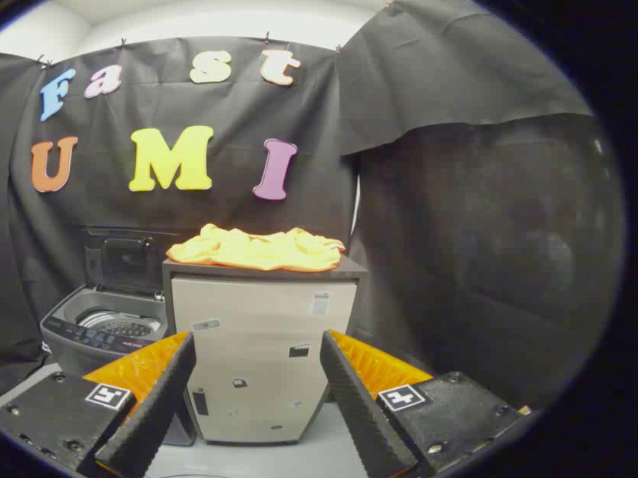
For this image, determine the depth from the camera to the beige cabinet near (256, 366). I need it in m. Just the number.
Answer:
0.461
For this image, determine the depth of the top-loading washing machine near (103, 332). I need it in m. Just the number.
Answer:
0.389
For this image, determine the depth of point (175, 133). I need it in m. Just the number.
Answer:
0.804
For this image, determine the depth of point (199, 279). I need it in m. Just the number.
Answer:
0.386
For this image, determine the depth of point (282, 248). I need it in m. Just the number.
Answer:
0.506
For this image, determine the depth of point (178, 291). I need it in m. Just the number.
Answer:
0.377
